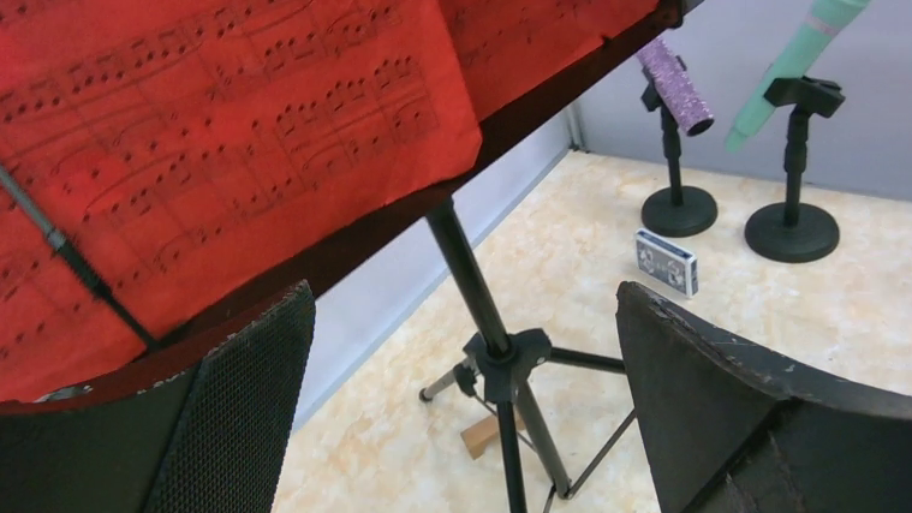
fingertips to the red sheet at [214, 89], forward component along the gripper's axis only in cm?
6.7 cm from the fingertips.

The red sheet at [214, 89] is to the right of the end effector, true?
no

